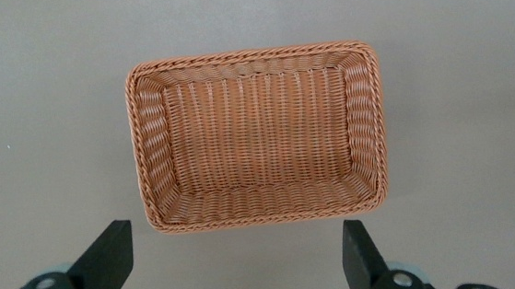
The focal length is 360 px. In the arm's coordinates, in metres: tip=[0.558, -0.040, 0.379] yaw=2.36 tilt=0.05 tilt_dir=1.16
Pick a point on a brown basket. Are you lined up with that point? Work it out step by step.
Brown basket: pixel (251, 135)
Spot straight below the gripper: (249, 101)
Error right in the image ≈ 0.001 m
Error up in the image ≈ -0.053 m
Image right, in the arm's axes = (cos(yaw), sin(yaw)) = (cos(2.36), sin(2.36)) = (-0.710, 0.704)
Image up, in the arm's axes = (-sin(yaw), cos(yaw)) = (-0.704, -0.710)
Move = error right × image right + error up × image up = 0.001 × (-0.710, 0.704) + (-0.053) × (-0.704, -0.710) = (0.037, 0.038) m
New position = tip + move = (0.558, -0.040) + (0.037, 0.038) = (0.595, -0.002) m
Length of the move = √(0.037² + 0.038²) = 0.053 m
Lined up (within 0.02 m)? 0.053 ≥ 0.02, so no
